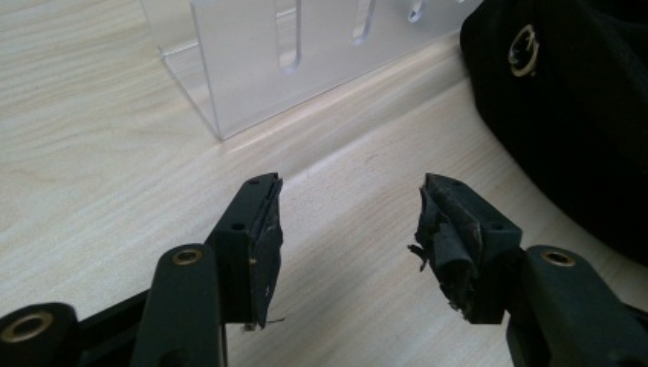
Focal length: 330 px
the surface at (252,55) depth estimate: 12.6 centimetres
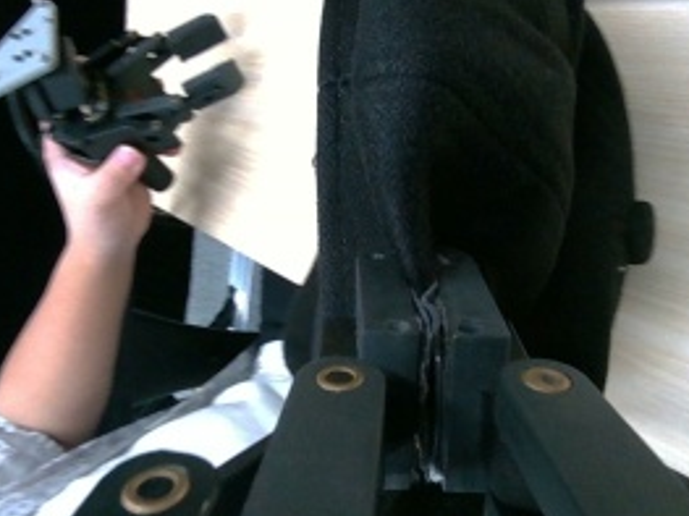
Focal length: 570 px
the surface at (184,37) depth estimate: 42.0 centimetres
